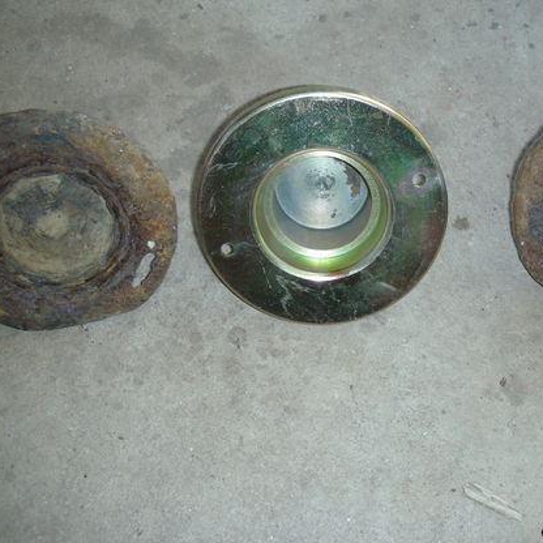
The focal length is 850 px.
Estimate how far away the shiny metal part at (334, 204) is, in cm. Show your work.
Opposite edges: (191, 204), (447, 204)
Actual size ≈ 16.2 cm
Size in pixels = 447 − 191 = 256 px
Depth = focal length × actual size / size in pixels = 850 × 16.2 / 256 = 53.8 cm
